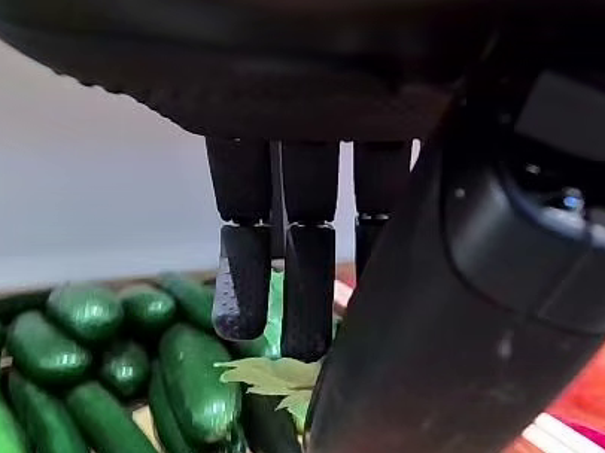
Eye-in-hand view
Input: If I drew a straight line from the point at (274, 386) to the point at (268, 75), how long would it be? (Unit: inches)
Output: The distance is about 4.8 inches.
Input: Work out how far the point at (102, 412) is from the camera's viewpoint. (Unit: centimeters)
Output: Somewhere near 31.8 centimeters.
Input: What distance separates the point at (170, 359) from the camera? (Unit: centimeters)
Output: The camera is 35.8 centimeters from the point at (170, 359).
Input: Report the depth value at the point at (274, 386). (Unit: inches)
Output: Estimated at 6.2 inches.
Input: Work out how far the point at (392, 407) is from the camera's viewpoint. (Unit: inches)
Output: It's roughly 2.9 inches from the lens.
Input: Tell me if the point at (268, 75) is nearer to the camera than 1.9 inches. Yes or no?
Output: No.
